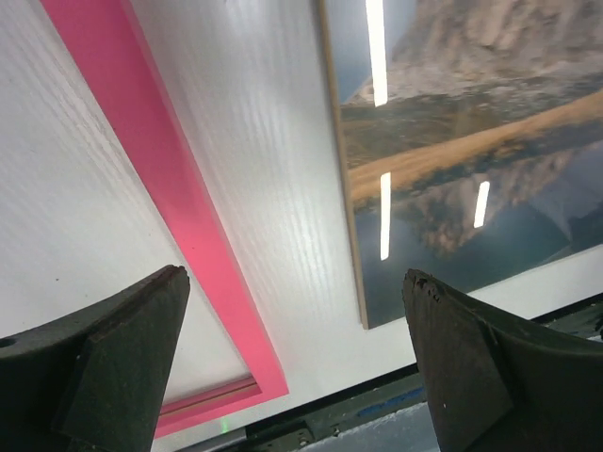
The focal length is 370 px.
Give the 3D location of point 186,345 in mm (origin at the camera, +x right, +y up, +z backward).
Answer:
(-83, -84, -264)

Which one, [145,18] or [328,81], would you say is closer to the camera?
[145,18]

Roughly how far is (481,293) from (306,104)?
0.26 m

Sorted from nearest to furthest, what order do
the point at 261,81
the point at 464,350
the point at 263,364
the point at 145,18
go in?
1. the point at 464,350
2. the point at 145,18
3. the point at 261,81
4. the point at 263,364

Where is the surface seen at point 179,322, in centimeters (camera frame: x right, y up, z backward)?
(-4.6, -3.5, -13.7)

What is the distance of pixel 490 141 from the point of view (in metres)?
0.21

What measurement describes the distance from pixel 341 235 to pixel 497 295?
0.679 ft

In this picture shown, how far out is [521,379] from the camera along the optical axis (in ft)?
0.23

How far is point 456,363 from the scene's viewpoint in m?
0.10

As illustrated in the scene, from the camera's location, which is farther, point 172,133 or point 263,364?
point 263,364

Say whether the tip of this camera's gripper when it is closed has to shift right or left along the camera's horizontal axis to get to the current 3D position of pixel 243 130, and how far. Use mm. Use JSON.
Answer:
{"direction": "left", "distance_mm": 23}

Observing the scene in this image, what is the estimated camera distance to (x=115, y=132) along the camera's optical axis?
0.454 ft

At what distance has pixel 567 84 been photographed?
19.3 centimetres

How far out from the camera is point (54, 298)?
200 mm

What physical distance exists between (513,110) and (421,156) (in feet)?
0.18

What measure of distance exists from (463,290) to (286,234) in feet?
0.61

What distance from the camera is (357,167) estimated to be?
0.633 ft

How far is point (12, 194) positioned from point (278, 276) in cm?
14.5

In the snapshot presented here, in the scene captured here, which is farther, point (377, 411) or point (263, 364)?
point (377, 411)

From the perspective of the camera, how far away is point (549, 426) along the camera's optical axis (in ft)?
0.21

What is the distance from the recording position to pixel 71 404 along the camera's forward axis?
0.237 ft

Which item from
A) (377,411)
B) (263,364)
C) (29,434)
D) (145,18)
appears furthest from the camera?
(377,411)

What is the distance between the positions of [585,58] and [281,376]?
0.940ft

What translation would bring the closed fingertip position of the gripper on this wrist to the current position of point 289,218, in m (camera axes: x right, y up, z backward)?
(-0.004, 0.023, -0.059)

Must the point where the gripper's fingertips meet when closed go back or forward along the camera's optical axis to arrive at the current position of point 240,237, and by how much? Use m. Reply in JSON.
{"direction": "forward", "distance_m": 0.059}

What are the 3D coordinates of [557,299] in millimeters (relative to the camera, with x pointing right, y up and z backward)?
(283, -80, -407)

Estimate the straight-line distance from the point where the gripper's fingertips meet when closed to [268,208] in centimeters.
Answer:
5.9
